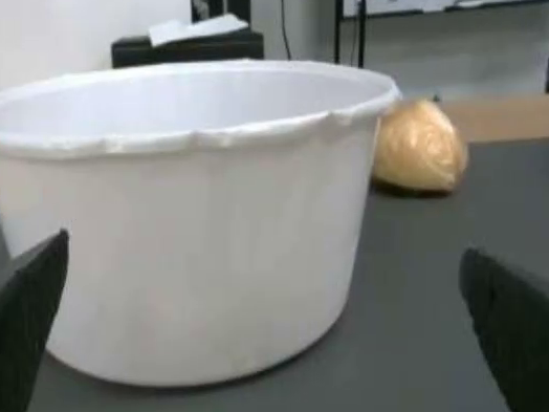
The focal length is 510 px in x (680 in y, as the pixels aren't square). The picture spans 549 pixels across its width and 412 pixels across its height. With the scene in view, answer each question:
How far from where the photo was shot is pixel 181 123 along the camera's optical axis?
1.252 feet

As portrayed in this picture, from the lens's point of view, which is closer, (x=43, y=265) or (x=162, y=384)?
(x=43, y=265)

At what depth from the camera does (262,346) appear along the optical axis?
0.233 metres

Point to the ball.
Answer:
(421, 146)

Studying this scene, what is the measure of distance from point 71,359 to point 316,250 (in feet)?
0.403

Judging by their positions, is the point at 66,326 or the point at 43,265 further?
the point at 66,326

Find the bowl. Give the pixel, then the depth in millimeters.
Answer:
[171,219], 196 millimeters

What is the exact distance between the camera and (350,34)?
2897mm

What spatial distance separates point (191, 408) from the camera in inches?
8.74

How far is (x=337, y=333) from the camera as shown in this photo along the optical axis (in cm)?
27.5

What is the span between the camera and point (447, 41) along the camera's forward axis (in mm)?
3120

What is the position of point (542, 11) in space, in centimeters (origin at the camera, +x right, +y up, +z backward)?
(153.1, 83.4, -317.7)

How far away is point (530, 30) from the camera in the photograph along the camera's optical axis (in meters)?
3.200

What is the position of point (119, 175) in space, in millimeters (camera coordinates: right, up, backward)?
(-58, 9, -188)

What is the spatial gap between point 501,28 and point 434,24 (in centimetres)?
41.1

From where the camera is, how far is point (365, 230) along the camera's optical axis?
39.1cm

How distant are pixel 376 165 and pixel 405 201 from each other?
34 millimetres

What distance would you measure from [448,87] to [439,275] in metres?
3.036

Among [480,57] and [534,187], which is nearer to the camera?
[534,187]
